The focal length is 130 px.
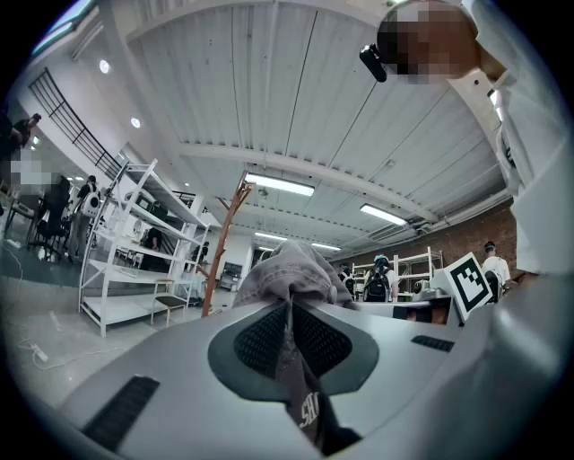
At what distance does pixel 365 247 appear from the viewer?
453.8 centimetres

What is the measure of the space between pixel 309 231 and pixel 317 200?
66.35 inches

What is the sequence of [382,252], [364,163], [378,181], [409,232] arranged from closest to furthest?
[364,163], [378,181], [409,232], [382,252]

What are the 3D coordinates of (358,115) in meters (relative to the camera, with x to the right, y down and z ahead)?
(0.836, -1.344, 1.200)

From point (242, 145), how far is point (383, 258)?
2732 mm

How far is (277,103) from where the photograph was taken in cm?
125.7

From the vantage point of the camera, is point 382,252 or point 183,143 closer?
point 183,143

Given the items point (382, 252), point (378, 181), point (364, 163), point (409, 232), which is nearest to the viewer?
point (364, 163)

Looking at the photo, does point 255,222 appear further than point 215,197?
Yes

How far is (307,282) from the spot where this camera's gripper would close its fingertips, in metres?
0.01

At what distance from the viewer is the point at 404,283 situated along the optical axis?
9.394 feet

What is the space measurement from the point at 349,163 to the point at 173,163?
336.1 centimetres

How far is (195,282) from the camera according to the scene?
267.8 centimetres

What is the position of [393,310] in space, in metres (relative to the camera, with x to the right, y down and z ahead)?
(0.127, 0.097, 0.123)

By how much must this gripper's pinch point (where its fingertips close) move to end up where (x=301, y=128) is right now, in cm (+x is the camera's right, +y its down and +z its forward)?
(18.8, -139.3, 144.1)

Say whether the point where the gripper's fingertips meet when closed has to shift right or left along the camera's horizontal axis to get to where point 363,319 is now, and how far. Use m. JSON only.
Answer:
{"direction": "right", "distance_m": 0.038}

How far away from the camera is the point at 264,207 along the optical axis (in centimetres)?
381.1

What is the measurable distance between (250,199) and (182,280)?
2.52 metres

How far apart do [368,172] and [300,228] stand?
288.2 centimetres

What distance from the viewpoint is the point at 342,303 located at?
165 mm

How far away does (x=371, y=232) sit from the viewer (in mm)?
3927

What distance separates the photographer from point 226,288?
4911 mm

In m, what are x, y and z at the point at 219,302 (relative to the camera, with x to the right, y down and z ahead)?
(-1.982, 2.125, 3.450)

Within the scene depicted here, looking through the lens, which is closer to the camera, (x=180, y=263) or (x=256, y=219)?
(x=180, y=263)

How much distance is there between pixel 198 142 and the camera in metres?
1.89

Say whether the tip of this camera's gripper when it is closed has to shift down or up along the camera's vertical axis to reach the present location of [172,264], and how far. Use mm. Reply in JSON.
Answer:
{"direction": "down", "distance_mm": 720}

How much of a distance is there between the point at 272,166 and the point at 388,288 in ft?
7.89
